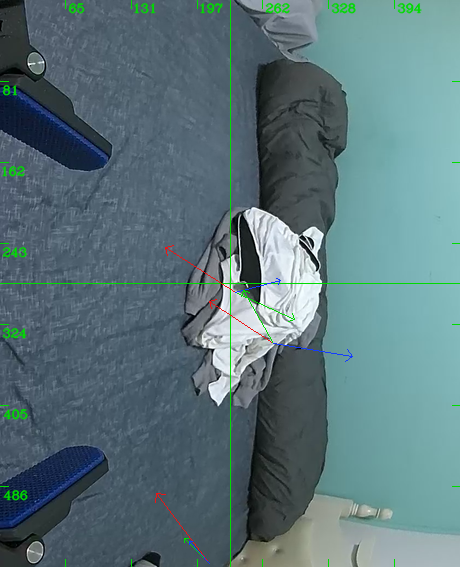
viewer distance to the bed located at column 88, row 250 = 458 millimetres
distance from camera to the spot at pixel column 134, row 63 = 486 millimetres
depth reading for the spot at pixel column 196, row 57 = 643 millimetres
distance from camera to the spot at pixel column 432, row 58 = 833 millimetres
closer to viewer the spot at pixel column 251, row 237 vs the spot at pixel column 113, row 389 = the spot at pixel column 113, row 389
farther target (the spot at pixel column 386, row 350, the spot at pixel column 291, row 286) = the spot at pixel column 386, row 350
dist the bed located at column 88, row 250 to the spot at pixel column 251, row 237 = 382 millimetres
